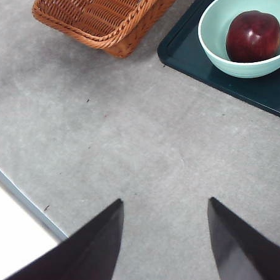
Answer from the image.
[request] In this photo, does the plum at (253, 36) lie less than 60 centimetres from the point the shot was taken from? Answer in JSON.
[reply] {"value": true}
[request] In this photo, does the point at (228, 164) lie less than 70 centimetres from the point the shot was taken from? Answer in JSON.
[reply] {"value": true}
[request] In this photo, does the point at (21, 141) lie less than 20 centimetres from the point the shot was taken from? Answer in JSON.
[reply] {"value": false}
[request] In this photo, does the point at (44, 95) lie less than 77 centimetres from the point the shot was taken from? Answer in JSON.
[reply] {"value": true}
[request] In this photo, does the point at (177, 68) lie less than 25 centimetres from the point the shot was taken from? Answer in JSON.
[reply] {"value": false}
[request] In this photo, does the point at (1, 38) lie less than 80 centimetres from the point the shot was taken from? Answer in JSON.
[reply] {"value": true}
